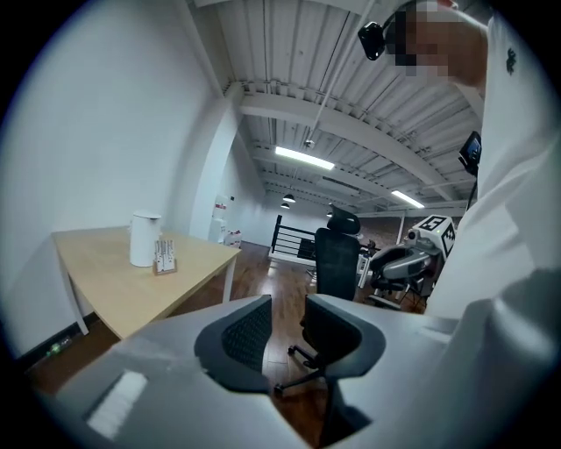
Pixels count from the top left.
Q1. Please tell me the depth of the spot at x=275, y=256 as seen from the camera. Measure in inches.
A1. Estimated at 137.3 inches.

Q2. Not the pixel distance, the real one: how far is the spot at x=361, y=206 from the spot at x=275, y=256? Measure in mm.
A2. Just about 3273 millimetres.

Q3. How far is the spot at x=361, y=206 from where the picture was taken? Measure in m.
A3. It's about 4.064 metres away.

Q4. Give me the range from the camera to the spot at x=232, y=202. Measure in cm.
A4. Looks like 293.1 centimetres.

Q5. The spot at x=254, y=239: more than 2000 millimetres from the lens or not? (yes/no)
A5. Yes

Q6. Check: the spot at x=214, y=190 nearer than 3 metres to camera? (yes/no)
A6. Yes

